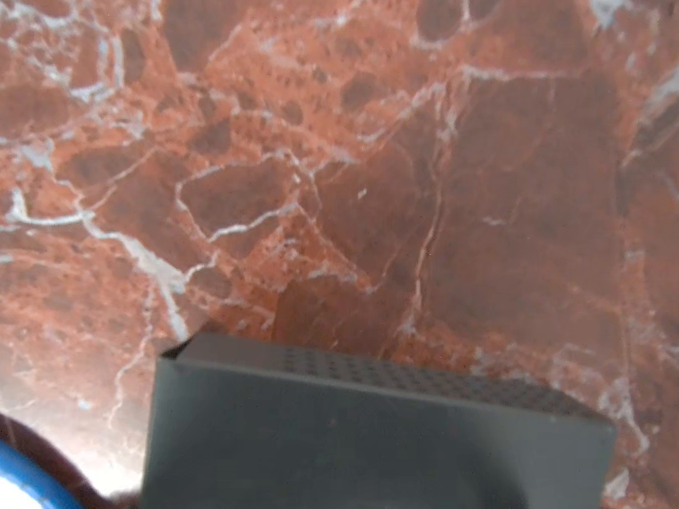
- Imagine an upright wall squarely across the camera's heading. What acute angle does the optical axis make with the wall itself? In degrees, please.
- 7°.
